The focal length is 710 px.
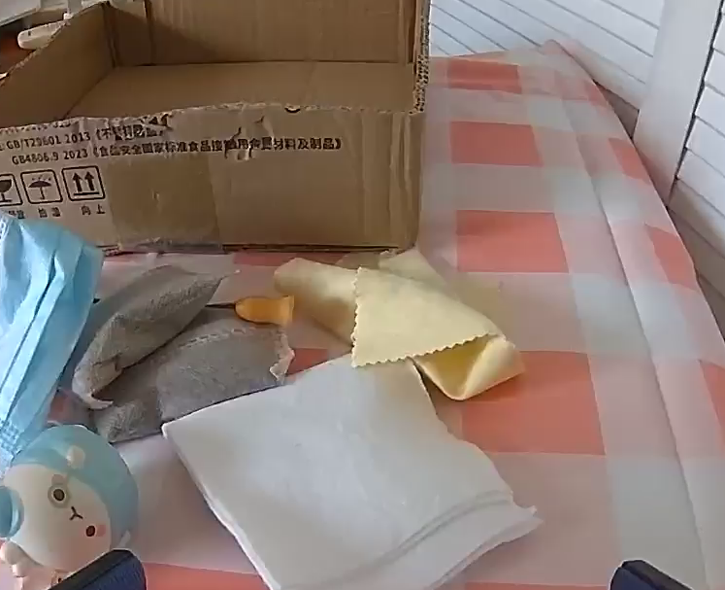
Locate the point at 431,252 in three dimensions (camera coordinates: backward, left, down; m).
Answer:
(-0.363, -0.034, -0.022)

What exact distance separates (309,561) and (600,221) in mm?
262

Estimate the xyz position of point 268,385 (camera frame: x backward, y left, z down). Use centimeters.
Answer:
(-26.9, 3.5, 3.3)

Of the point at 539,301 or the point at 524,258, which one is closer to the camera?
the point at 539,301

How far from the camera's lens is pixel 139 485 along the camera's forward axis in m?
0.254

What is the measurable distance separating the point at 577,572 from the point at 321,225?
0.200 m

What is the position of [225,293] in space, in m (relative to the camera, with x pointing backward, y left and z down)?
(-0.340, 0.065, -0.002)

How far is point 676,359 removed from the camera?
30.2 centimetres

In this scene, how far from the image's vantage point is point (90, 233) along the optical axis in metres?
0.356

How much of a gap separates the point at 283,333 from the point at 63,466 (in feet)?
0.366

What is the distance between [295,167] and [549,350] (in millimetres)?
140

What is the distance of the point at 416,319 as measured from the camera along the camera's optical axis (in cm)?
27.7

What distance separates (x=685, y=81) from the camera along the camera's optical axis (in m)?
0.435

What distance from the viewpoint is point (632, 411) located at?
0.278 metres

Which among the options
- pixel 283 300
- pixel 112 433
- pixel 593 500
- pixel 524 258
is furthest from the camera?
pixel 524 258

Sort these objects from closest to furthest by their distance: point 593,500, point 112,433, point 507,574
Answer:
point 507,574 < point 593,500 < point 112,433

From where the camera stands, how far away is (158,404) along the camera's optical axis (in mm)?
269

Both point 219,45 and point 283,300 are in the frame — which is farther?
point 219,45

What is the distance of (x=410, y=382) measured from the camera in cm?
27.6

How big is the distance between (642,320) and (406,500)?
0.162 m

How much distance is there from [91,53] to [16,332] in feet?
1.043

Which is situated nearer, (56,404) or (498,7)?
(56,404)

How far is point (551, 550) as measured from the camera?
0.751ft
